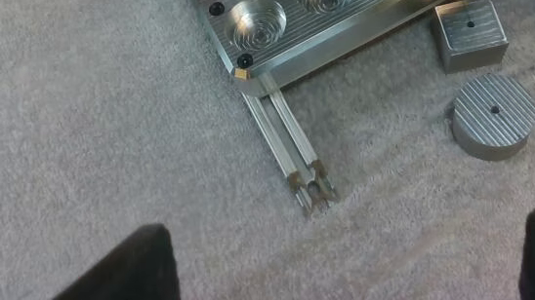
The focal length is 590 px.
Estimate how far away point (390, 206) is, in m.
0.382
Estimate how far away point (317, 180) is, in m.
0.380
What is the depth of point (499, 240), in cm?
36.6
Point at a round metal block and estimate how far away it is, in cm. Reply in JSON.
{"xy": [495, 112], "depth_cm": 37.2}
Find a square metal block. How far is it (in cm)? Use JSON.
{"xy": [470, 34], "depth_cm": 39.6}
